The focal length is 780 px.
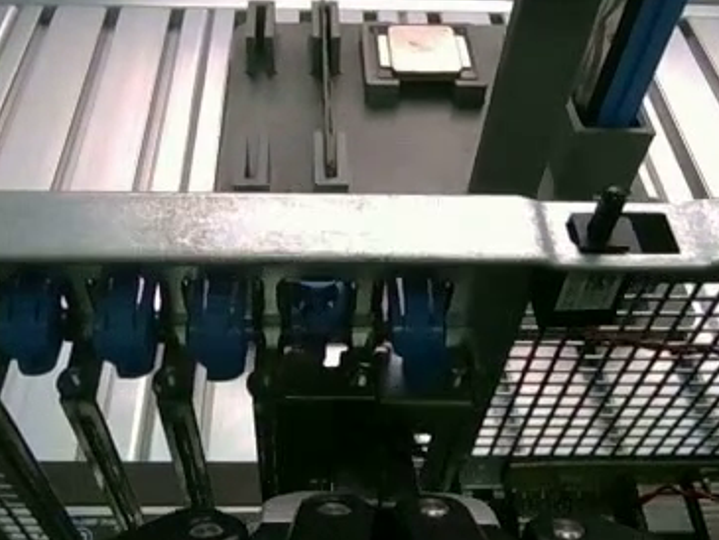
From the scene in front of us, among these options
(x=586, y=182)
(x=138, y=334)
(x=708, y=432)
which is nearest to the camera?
(x=138, y=334)

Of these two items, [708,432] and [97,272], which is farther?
[708,432]

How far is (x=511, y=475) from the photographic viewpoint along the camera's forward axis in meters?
0.246

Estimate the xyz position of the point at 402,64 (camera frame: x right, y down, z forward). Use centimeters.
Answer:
(2.3, -11.1, 41.2)

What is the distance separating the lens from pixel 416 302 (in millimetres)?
163

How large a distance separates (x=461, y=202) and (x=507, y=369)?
0.221 ft

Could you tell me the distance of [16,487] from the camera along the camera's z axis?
0.645ft

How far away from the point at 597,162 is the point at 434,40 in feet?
0.401

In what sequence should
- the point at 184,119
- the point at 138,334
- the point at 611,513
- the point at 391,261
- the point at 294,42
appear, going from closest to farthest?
the point at 391,261, the point at 138,334, the point at 611,513, the point at 184,119, the point at 294,42

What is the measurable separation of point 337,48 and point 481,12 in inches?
4.61

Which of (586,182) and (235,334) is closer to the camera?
(235,334)

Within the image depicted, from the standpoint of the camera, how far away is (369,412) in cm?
16.9

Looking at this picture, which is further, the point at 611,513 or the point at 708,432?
the point at 611,513

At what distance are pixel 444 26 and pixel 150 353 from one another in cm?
32.8

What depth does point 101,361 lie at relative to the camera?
6.63 inches

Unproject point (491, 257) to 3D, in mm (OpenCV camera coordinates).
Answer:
(23, -2, 138)

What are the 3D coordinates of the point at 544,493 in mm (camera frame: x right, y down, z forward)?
(59, 71, 255)

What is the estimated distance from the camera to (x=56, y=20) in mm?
457

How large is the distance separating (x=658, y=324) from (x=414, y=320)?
0.063 meters

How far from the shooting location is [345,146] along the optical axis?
0.392 m

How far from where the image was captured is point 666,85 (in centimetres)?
44.9

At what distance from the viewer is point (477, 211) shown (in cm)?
14.4

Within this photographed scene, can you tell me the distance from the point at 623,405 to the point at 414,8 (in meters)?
0.338
